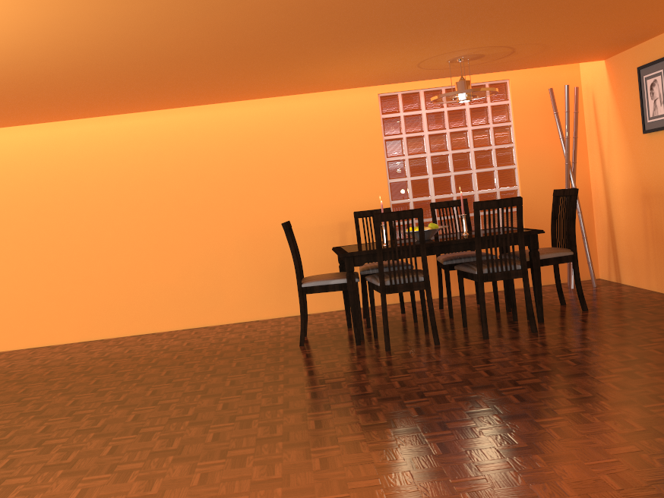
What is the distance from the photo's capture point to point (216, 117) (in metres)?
5.37

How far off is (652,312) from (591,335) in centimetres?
68

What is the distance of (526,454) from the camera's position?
2.25 meters

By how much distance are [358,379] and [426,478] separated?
1260 millimetres

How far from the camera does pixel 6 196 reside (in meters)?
5.30

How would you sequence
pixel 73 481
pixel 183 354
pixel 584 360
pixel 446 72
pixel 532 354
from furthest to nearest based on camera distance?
1. pixel 446 72
2. pixel 183 354
3. pixel 532 354
4. pixel 584 360
5. pixel 73 481

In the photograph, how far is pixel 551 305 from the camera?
4738 mm

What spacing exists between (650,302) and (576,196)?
0.86m

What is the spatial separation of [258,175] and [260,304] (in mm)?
1045

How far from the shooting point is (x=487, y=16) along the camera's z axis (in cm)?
333

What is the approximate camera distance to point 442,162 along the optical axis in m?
5.53

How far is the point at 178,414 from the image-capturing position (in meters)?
3.12

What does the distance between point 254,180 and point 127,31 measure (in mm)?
2647

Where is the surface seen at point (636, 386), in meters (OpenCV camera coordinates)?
(1.25, 0.56, 2.81)

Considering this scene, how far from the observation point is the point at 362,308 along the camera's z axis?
217 inches

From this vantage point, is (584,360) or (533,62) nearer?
(584,360)

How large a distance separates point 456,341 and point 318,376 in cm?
92

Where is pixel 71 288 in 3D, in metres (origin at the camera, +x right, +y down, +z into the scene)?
(-2.10, 0.32, 5.38)

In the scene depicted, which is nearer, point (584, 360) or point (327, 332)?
point (584, 360)

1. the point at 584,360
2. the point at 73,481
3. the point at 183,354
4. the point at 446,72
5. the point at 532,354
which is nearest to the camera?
the point at 73,481

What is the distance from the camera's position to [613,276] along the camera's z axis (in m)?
5.43

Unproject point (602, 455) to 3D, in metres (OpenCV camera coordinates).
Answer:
(0.86, 0.66, 2.17)

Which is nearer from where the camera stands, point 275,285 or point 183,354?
point 183,354
